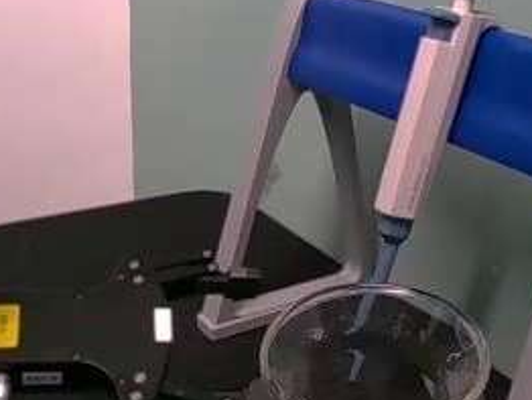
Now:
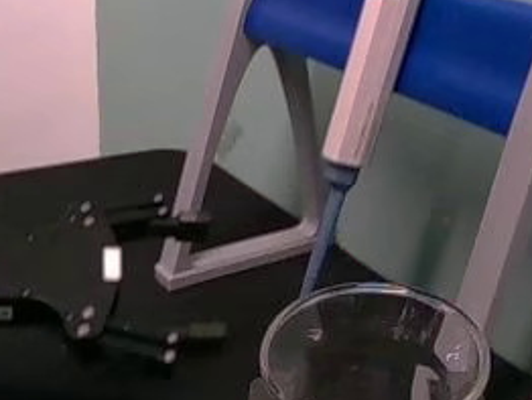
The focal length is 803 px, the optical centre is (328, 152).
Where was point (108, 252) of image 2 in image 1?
[159, 313]
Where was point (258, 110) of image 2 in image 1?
[297, 152]
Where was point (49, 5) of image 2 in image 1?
[84, 47]
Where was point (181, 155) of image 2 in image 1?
[221, 199]
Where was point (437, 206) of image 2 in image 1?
[486, 253]
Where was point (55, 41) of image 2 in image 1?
[90, 83]
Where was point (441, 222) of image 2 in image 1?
[491, 270]
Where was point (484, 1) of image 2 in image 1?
out of view
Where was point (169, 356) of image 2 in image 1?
out of view
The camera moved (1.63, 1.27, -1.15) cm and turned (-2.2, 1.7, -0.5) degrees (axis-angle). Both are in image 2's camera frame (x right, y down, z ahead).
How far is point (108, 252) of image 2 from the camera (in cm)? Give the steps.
Same point in image 1: (159, 313)
Lens distortion: small
Without the rotation = (159, 313) rotated by (2.2, -1.7, 0.5) degrees = (134, 281)
Parallax in y = 281 - 252 = 29 px
Pixels from centre = 281 - 152 = 129 px
Depth = (focal length * move down - pixels from centre * move ahead) / parallax = (803 * 1.27 - 129 * (-1.15)) / 29 = (1019.81 - (-148.35)) / 29 = 1168.16 / 29 = 40.3 cm
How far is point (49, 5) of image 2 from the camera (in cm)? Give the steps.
Same point in image 1: (84, 47)
Lens distortion: small
Without the rotation = (84, 47) rotated by (2.2, -1.7, 0.5) degrees = (57, 12)
Parallax in x = 57 - 49 = 8 px, too small to triangulate
Estimated depth ~ 106.0 cm
